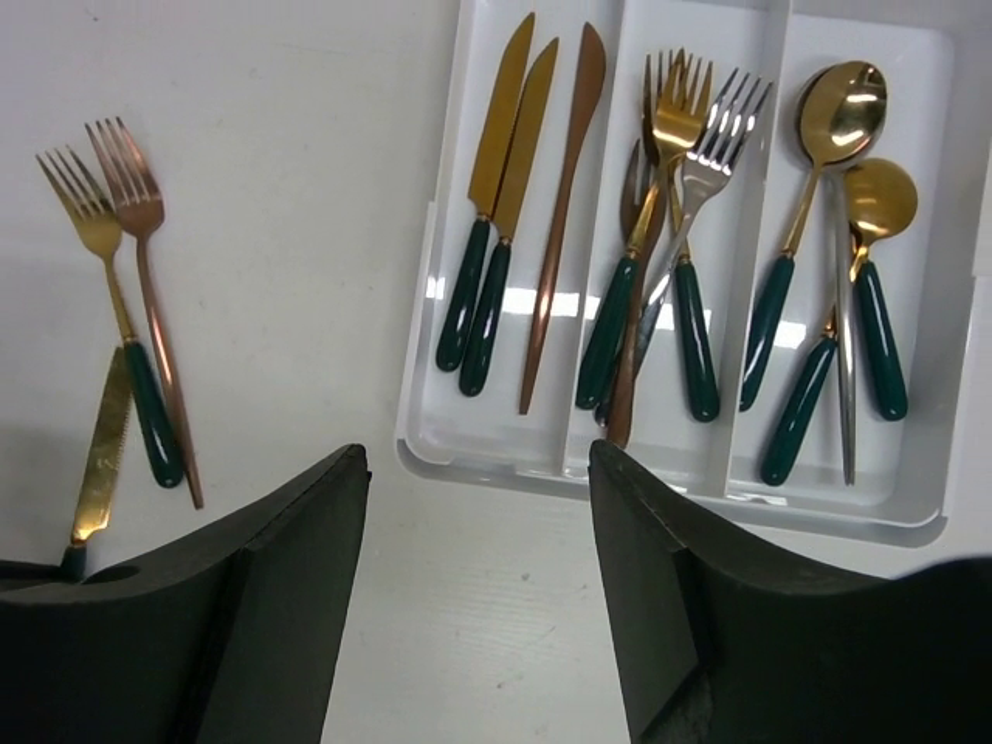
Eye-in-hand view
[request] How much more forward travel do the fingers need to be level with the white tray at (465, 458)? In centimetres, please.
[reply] 9.8 centimetres
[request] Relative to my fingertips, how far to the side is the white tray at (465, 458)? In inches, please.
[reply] left: 0.5 inches
